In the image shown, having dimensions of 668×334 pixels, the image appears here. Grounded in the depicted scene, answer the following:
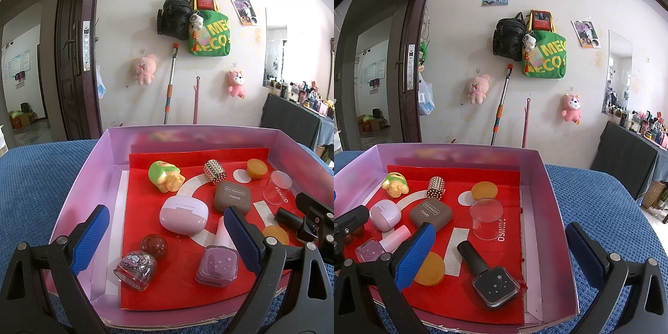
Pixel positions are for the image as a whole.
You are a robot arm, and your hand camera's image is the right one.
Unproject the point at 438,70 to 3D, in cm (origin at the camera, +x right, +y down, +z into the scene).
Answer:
(-52.7, -84.1, 108.7)

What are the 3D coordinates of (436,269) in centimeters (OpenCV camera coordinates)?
(-6.1, 9.5, 11.6)

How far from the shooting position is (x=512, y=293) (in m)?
0.099

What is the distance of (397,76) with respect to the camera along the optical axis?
102.4 centimetres

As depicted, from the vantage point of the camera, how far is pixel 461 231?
178mm

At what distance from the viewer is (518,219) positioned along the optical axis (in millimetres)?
197

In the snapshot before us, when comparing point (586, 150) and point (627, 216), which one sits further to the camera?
point (586, 150)

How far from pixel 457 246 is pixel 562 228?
0.105 metres

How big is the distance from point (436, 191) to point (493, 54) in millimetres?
1210

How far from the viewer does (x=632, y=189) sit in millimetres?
800

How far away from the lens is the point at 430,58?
3.387 feet

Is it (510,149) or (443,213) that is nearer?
(443,213)

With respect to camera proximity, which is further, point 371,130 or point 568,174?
point 371,130

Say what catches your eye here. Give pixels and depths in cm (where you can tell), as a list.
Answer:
- black nail polish bottle (491,280): 10.8 cm
- clear cup (487,219)
- pink box (553,206): 13.8 cm
- pink earbud case (385,214): 15.4 cm
- studded cylinder (436,189): 21.4 cm
- blue textured cloth (615,221): 19.9 cm

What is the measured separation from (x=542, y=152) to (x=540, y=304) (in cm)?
134.4

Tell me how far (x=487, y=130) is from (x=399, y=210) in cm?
120.3

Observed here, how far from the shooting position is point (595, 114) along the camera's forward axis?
117.0cm

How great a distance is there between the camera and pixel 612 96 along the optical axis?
1066mm
